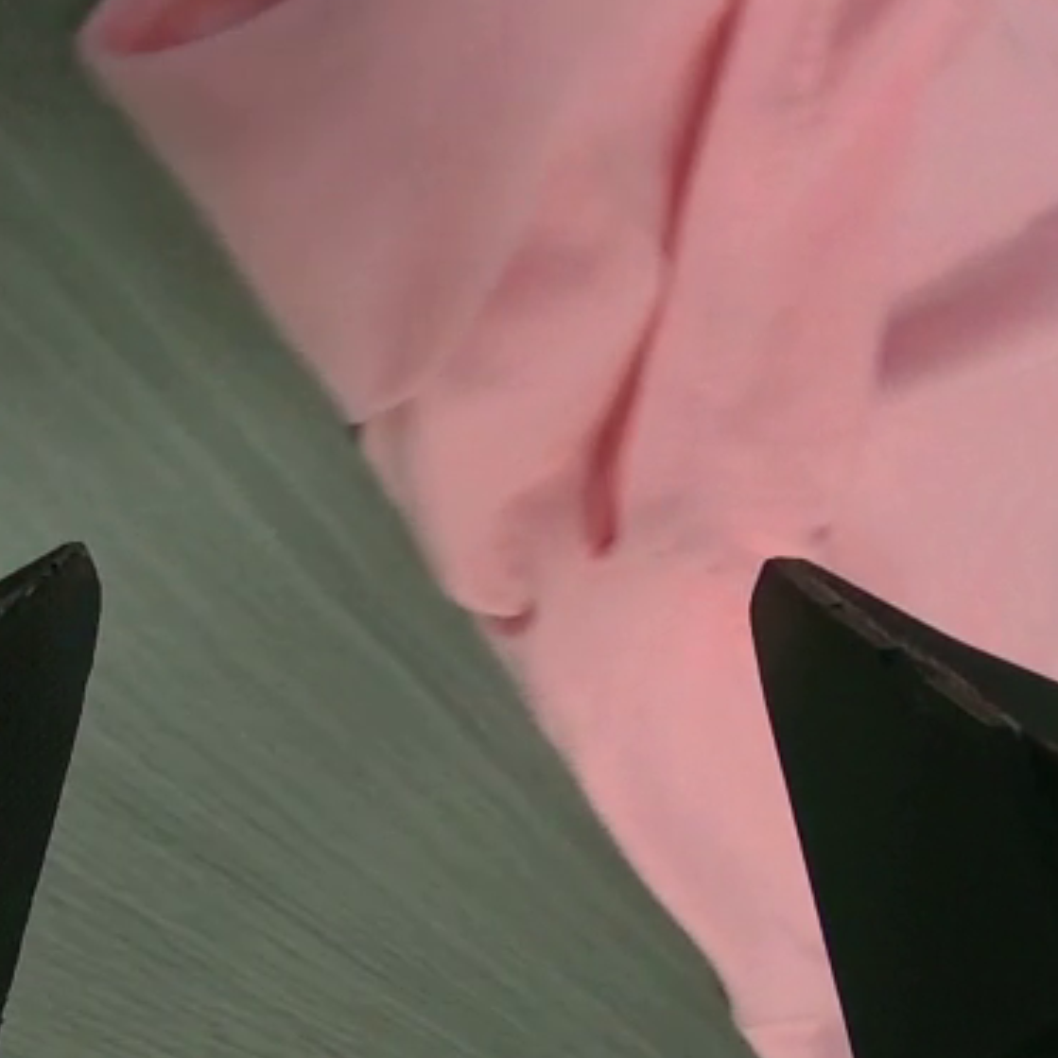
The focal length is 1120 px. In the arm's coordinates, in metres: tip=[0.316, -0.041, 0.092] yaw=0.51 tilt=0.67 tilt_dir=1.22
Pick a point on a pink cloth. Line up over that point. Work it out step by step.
Pink cloth: pixel (744, 160)
Going straight down, the gripper lands at: (231, 398)
Offset right in the image ≈ 0.114 m
Offset up in the image ≈ 0.032 m
Image right, in the arm's axes = (cos(yaw), sin(yaw)) = (cos(0.51), sin(0.51)) = (0.873, 0.488)
Image up, in the arm's axes = (-sin(yaw), cos(yaw)) = (-0.488, 0.873)
Move = offset right × image right + offset up × image up = 0.114 × (0.873, 0.488) + 0.032 × (-0.488, 0.873) = (0.084, 0.084) m
Goal = tip + move = (0.316, -0.041) + (0.084, 0.084) = (0.400, 0.043) m
Distance to move = √(0.084² + 0.084²) = 0.119 m
Lined up before moving (within 0.02 m)? 0.119 ≥ 0.02, so no
